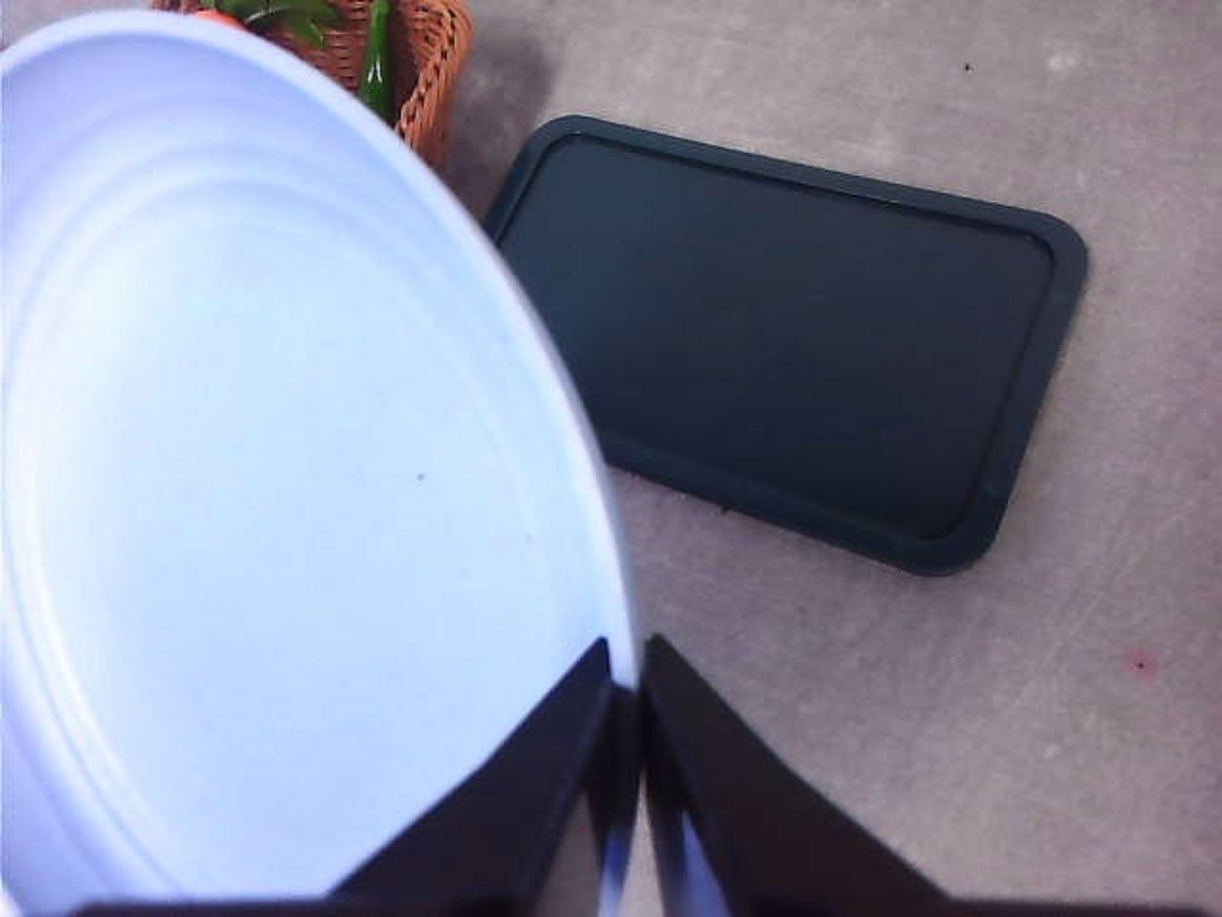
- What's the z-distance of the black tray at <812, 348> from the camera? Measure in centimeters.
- Around 37 cm
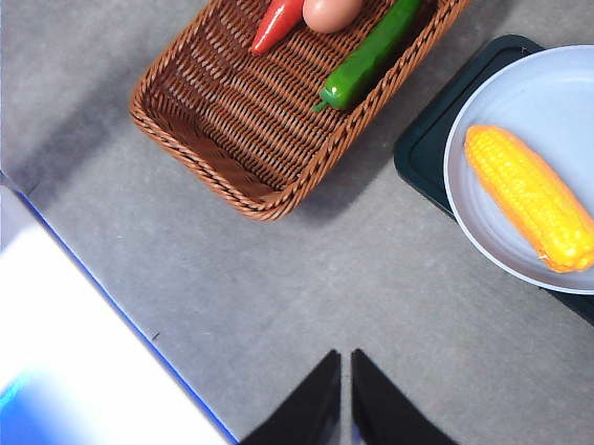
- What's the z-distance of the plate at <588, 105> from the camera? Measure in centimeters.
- Around 39 cm
